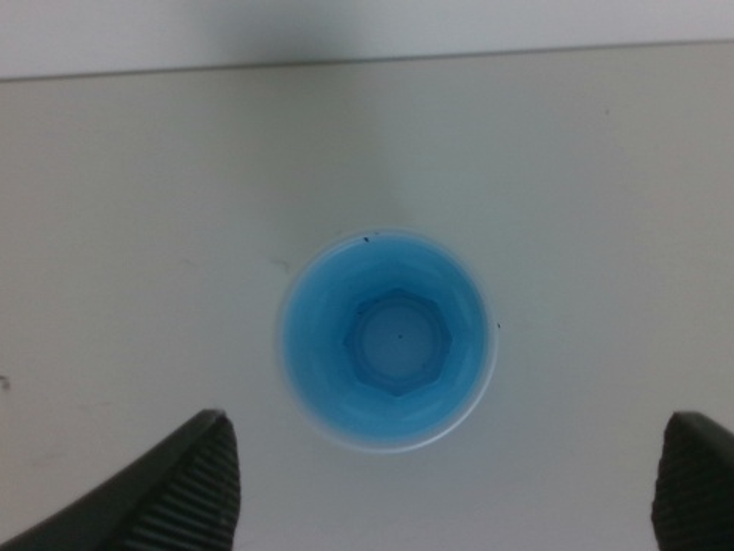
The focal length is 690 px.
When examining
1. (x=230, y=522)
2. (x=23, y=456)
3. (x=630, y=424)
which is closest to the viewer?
(x=230, y=522)

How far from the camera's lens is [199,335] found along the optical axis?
1.027 feet

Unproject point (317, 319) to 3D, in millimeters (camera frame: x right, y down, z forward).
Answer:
(-19, 17, 265)

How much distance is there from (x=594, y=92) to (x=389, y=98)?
0.304 feet

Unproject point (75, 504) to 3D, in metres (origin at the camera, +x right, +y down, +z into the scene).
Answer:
(-0.035, 0.028, 0.088)

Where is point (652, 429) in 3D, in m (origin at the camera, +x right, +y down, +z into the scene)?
(0.120, 0.065, 0.285)

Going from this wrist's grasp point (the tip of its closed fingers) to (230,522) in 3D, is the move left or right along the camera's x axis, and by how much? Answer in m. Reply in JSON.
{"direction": "left", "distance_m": 0.037}

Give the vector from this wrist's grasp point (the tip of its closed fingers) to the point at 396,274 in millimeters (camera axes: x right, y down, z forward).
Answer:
(-2, -32, 164)

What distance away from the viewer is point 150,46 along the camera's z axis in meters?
0.30

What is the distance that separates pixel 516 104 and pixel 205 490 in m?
0.25

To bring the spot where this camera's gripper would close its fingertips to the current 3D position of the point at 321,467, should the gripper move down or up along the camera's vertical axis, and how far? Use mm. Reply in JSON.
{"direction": "down", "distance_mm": 51}

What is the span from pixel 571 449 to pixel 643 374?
4.4 centimetres

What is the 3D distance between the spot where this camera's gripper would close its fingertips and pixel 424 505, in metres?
0.19

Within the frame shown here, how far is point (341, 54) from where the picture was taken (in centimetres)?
31.5

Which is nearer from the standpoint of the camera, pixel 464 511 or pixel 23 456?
pixel 464 511

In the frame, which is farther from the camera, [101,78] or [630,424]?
[101,78]

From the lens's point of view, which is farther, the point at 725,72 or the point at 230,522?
the point at 725,72

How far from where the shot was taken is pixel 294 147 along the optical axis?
0.32m

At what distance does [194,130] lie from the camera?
326 mm

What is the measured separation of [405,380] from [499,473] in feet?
0.18

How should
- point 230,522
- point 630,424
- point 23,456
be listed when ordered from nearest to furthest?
point 230,522 → point 630,424 → point 23,456

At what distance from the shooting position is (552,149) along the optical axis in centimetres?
30.6

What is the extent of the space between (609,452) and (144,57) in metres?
0.26

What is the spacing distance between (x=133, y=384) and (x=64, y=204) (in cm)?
8.9

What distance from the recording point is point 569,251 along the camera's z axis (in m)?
0.30

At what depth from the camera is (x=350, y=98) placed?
31.8cm

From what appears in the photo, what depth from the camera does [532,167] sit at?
30.6 cm
